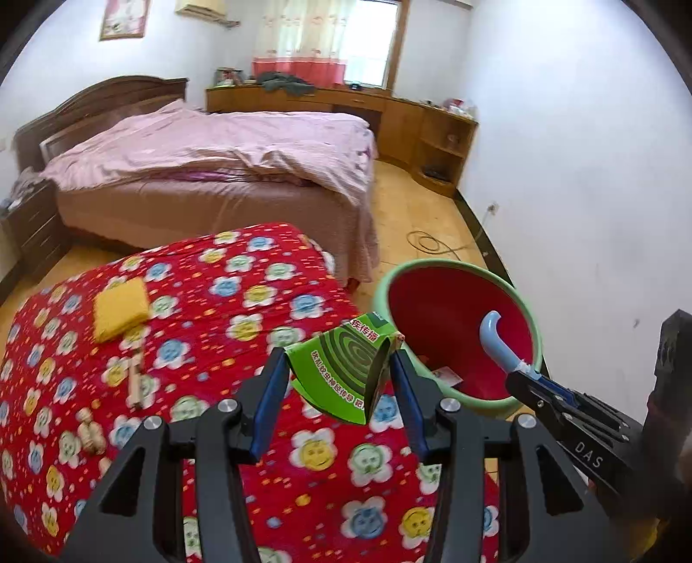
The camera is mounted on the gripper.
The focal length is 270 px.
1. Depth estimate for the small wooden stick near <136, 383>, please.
The small wooden stick near <136, 383> sits about 18.2 centimetres away.
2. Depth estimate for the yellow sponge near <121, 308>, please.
The yellow sponge near <121, 308> sits about 23.1 centimetres away.
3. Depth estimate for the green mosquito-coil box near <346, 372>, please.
The green mosquito-coil box near <346, 372> sits about 11.8 centimetres away.
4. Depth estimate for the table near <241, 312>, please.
The table near <241, 312> sits about 28.4 centimetres away.
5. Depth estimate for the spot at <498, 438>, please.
The spot at <498, 438> sits about 6.4 centimetres away.
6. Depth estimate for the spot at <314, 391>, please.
The spot at <314, 391> sits about 11.3 centimetres away.
